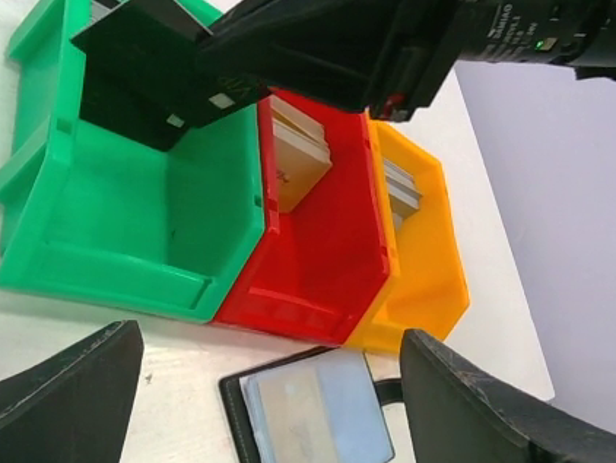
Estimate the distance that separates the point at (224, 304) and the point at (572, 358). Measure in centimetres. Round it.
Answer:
66
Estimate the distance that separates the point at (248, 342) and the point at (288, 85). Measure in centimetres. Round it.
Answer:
19
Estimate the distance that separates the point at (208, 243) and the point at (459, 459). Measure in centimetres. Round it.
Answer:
25
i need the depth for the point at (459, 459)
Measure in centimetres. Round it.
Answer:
10
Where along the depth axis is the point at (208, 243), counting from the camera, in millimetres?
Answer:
326
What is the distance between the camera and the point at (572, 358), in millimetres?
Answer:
817
